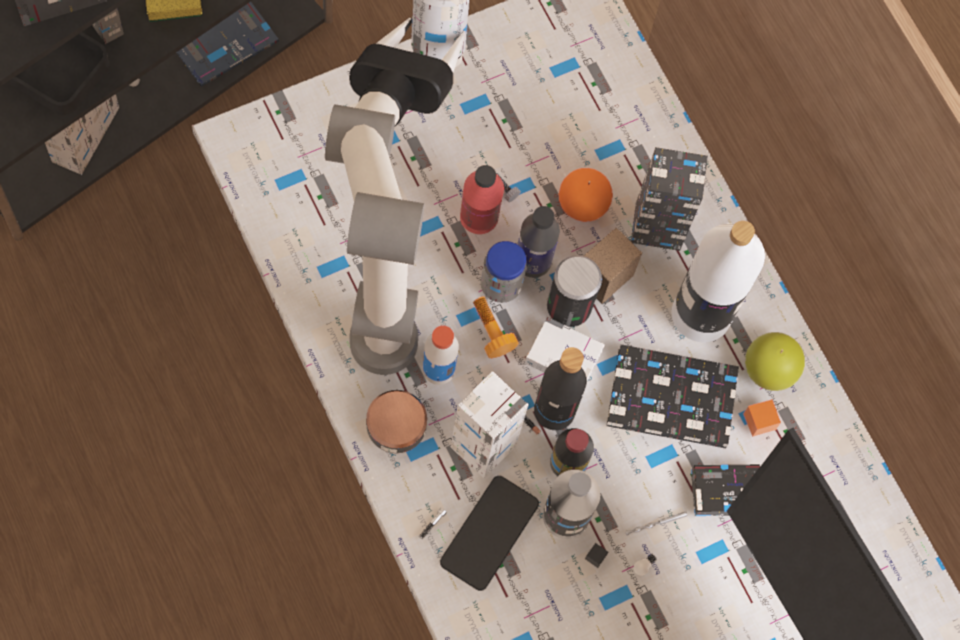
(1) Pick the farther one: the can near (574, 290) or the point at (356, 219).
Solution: can near (574, 290)
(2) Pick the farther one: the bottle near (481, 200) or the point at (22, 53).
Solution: point at (22, 53)
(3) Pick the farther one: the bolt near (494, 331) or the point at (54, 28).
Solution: point at (54, 28)
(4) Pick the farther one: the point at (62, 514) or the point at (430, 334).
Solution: point at (62, 514)
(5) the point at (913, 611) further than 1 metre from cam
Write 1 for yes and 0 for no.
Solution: 1
